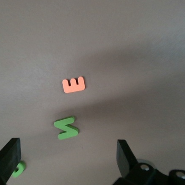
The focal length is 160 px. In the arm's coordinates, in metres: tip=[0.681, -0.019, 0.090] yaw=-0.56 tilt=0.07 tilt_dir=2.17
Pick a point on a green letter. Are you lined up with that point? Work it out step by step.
Green letter: pixel (66, 128)
Spot straight below the gripper: (76, 121)
Error right in the image: about -0.016 m
Error up in the image: about -0.009 m
Image right, in the arm's axes = (cos(yaw), sin(yaw)) = (cos(-0.56), sin(-0.56)) = (0.847, -0.531)
Image up, in the arm's axes = (-sin(yaw), cos(yaw)) = (0.531, 0.847)
Move = error right * image right + error up * image up = -0.016 * (0.847, -0.531) + (-0.009) * (0.531, 0.847) = (-0.018, 0.001) m
Target = tip + move = (0.681, -0.019) + (-0.018, 0.001) = (0.663, -0.018) m
Length of the move = sqrt((-0.018)^2 + 0.001^2) = 0.018 m
Lined up (within 0.02 m)? 0.018 < 0.02, so yes
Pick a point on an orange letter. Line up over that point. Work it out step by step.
Orange letter: pixel (73, 84)
Spot straight below the gripper: (76, 121)
Error right in the image: about -0.002 m
Error up in the image: about 0.058 m
Image right, in the arm's axes = (cos(yaw), sin(yaw)) = (cos(-0.56), sin(-0.56)) = (0.847, -0.531)
Image up, in the arm's axes = (-sin(yaw), cos(yaw)) = (0.531, 0.847)
Move = error right * image right + error up * image up = -0.002 * (0.847, -0.531) + 0.058 * (0.531, 0.847) = (0.029, 0.050) m
Target = tip + move = (0.681, -0.019) + (0.029, 0.050) = (0.710, 0.031) m
Length of the move = sqrt(0.029^2 + 0.050^2) = 0.058 m
Lined up before moving (within 0.02 m)? 0.058 >= 0.02, so no
